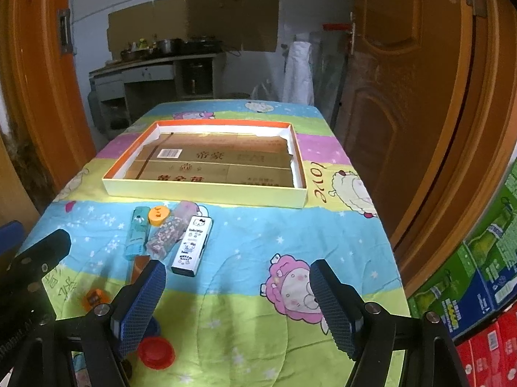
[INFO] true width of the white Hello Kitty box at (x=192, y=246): 2.7 cm
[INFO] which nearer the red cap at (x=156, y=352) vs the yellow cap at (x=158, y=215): the red cap
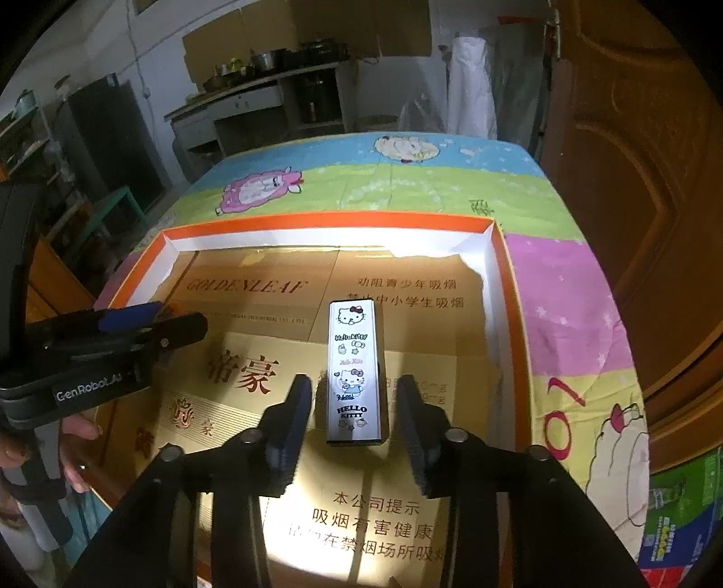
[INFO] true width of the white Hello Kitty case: 2.7 cm
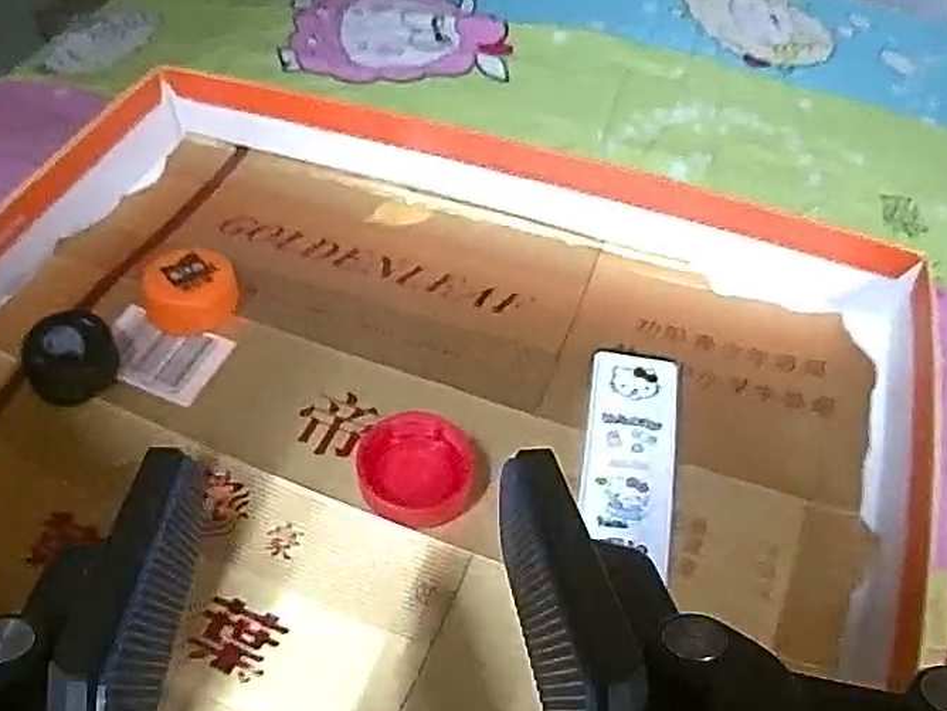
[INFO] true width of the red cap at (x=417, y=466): 3.4 cm
